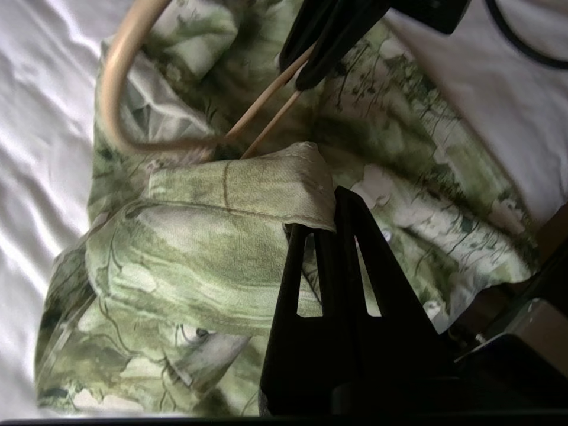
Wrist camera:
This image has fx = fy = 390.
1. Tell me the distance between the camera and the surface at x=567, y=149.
Close to 43.7 centimetres.
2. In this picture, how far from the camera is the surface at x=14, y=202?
37.2 centimetres or so.
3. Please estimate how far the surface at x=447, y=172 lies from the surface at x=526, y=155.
About 10.4 centimetres, straight-line.
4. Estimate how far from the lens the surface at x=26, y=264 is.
Around 36.8 centimetres.
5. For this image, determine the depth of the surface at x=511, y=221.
Its depth is about 41.7 centimetres.
